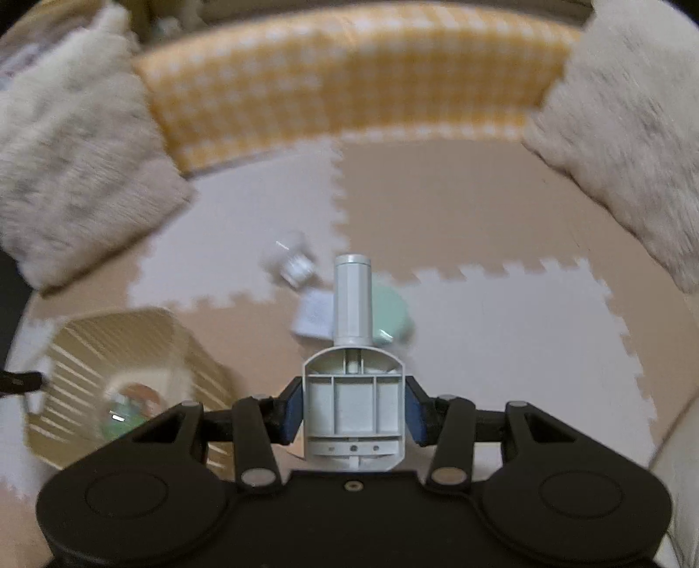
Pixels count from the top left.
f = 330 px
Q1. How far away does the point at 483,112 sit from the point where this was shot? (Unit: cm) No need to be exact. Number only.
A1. 43

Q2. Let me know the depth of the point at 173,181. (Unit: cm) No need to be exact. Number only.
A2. 41

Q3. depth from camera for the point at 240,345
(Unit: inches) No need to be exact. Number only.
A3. 12

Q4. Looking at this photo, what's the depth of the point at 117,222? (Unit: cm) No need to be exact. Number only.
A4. 36

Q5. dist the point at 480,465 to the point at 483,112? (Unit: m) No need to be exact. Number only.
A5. 0.50

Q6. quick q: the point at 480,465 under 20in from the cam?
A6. Yes

